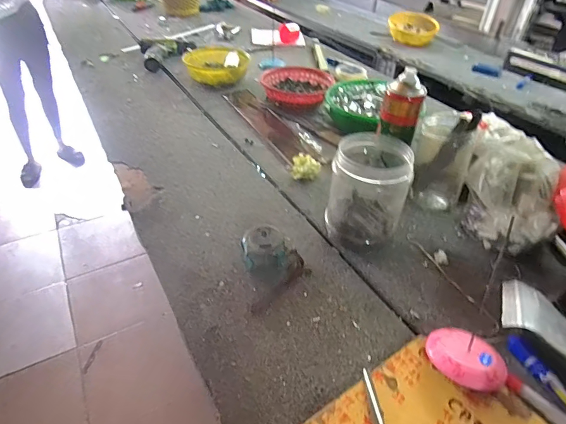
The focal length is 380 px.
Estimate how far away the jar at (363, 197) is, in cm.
59.4
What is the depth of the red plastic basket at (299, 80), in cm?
103.6
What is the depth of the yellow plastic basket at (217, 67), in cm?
114.1
